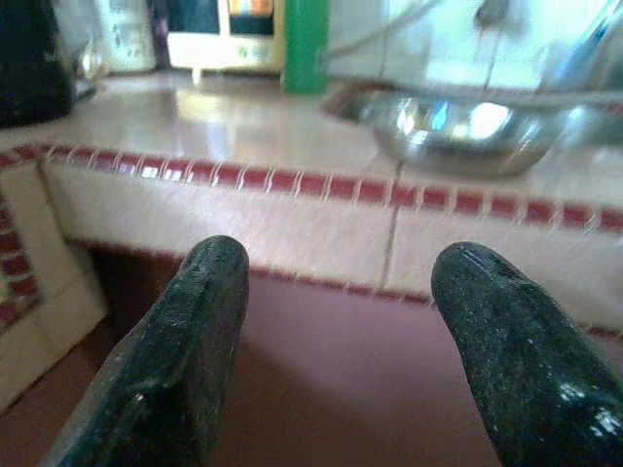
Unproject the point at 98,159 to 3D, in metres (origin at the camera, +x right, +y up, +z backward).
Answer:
(-0.159, 0.054, -0.290)

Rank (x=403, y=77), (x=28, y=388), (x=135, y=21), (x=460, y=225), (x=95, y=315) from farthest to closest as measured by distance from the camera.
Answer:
(x=403, y=77), (x=135, y=21), (x=95, y=315), (x=28, y=388), (x=460, y=225)

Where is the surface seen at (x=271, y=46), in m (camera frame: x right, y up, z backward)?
(-0.064, 0.275, -0.583)

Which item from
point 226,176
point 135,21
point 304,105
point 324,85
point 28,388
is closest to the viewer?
point 226,176

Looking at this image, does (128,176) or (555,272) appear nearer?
(555,272)

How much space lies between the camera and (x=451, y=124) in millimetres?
338

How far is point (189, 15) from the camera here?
0.594m

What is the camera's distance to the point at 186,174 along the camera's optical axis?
27.4 centimetres

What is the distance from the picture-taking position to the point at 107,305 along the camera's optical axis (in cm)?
39.8

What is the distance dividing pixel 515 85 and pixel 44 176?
710 mm

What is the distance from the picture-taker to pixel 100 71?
0.608m

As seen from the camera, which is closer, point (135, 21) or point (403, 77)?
point (135, 21)

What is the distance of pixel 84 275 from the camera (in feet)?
1.181

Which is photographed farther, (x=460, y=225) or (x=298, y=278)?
(x=298, y=278)

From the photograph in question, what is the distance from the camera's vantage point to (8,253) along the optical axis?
0.954 feet

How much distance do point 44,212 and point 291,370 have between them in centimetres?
27.6

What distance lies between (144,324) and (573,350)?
6.9cm

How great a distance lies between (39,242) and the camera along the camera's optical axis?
0.310m

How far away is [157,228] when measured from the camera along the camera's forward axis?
298mm

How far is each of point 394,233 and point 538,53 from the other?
600mm

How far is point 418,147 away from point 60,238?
295 mm

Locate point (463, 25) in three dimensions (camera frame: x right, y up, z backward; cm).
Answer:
(25.3, 34.8, -66.2)

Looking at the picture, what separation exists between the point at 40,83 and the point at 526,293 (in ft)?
1.402
